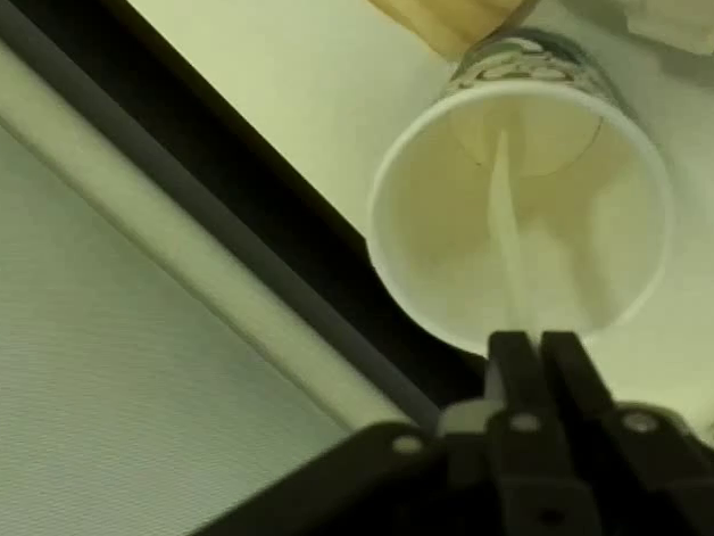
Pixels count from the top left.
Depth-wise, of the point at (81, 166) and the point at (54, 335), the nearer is the point at (54, 335).
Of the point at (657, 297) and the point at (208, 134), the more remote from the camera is the point at (208, 134).
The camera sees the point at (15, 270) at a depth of 0.334 m.
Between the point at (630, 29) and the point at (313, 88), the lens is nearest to the point at (630, 29).
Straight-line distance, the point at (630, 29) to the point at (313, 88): 0.127 m.
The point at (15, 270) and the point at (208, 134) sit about 0.390 m from each other.
